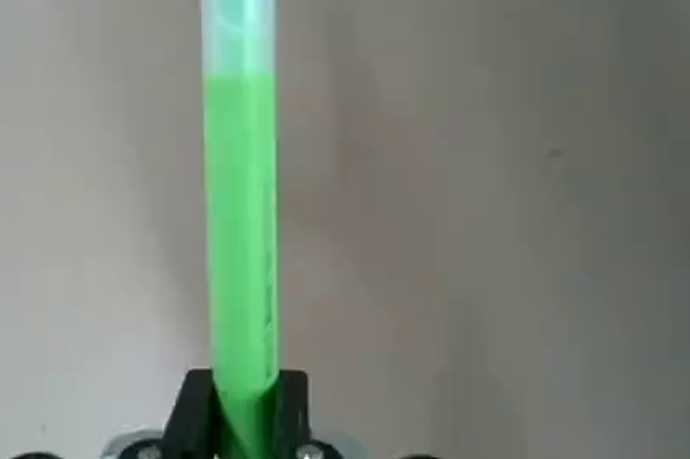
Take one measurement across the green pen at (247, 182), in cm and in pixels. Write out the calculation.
Actual span ~ 1.5 cm
Opposite edges: (207, 182), (275, 182)
Span in the image = 275 - 207 = 68 px
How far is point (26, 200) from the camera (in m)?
0.328
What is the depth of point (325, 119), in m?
0.331
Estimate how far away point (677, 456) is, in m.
0.328
